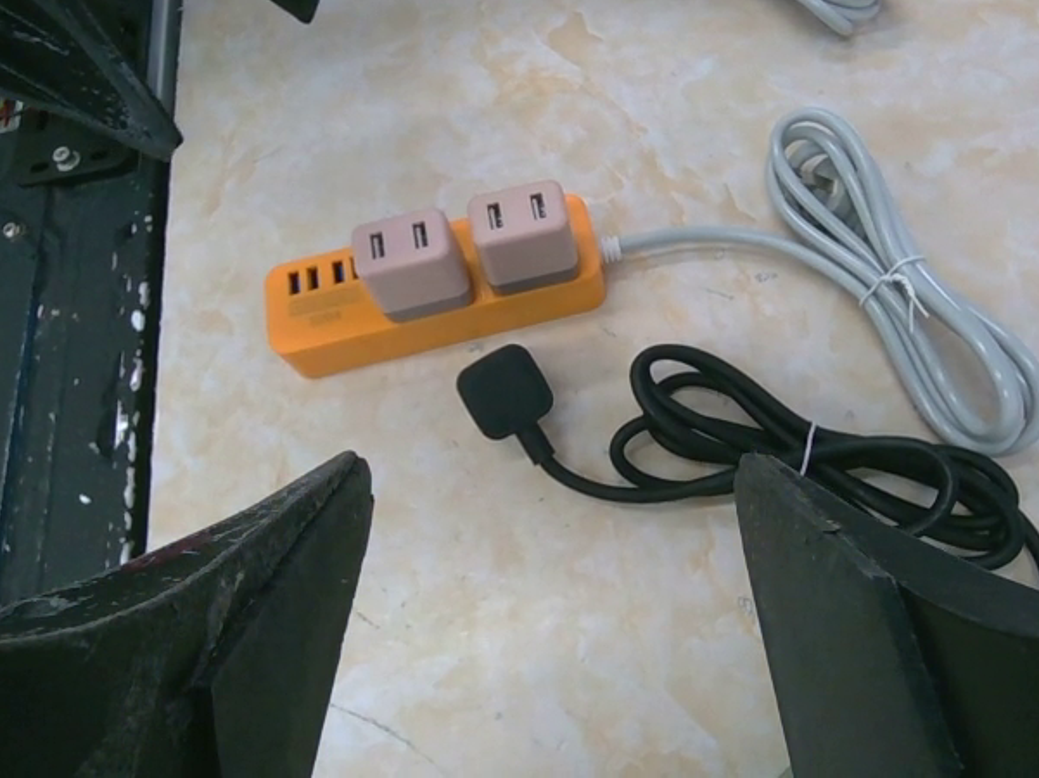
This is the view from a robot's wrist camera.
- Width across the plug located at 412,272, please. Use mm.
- To fit around the plug located at 412,272, the fingers should spread 41 mm.
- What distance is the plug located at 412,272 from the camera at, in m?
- The plug located at 412,272 sits 0.304 m from the camera.
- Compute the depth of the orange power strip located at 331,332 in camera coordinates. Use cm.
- From where the picture was taken, the orange power strip located at 331,332 is about 34.3 cm away.
